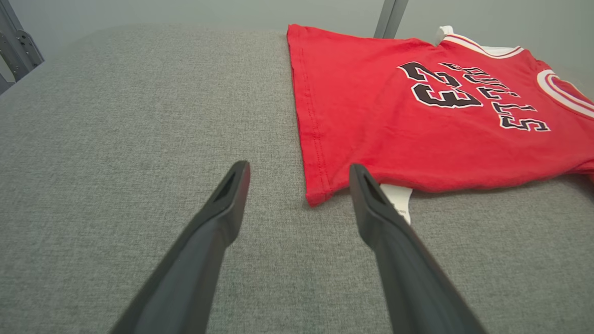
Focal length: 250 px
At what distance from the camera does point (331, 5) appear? roughly 24.4 in
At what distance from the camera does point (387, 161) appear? roughly 8.1 in
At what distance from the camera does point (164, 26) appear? roughly 14.3 in
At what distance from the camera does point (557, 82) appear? roughly 13.2 in
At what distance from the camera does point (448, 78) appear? roughly 12.5 in
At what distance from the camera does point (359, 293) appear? roughly 5.8 in
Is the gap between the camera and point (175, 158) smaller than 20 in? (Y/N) Y
